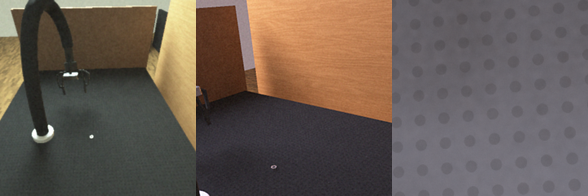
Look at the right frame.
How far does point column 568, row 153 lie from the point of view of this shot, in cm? approx. 16.9cm
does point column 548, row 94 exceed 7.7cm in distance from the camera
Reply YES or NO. YES
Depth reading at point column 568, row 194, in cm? approx. 16.8cm
